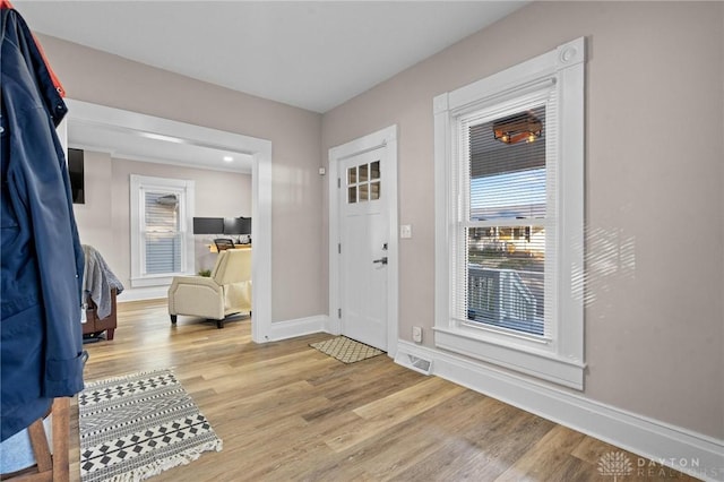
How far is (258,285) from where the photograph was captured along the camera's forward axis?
3.62m

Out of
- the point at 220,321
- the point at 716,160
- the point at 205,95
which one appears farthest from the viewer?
the point at 220,321

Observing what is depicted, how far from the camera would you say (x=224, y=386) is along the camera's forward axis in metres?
2.54

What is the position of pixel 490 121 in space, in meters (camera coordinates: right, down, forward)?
(0.93, -0.87, 2.50)

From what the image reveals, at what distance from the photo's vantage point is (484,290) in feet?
8.37

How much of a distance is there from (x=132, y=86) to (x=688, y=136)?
12.4 ft

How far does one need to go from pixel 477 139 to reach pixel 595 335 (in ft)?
4.95

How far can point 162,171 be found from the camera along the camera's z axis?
248 inches

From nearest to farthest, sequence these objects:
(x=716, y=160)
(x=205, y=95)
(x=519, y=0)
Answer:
(x=716, y=160), (x=519, y=0), (x=205, y=95)

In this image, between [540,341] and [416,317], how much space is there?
1.01 meters

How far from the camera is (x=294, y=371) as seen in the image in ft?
9.25

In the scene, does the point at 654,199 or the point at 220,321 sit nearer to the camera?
the point at 654,199

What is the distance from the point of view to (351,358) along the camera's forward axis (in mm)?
3125

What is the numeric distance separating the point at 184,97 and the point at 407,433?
3286 millimetres

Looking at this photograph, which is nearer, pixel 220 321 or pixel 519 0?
pixel 519 0

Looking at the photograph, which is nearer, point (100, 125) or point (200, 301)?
point (100, 125)

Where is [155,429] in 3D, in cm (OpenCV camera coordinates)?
(-118, 107, 196)

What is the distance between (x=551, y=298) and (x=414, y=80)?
205 centimetres

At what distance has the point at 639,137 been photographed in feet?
5.78

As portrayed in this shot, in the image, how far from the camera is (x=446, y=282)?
8.83ft

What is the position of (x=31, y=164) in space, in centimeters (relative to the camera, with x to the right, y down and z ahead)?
(-79, -18, 82)

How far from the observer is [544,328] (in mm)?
2180

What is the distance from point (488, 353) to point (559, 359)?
1.58 ft
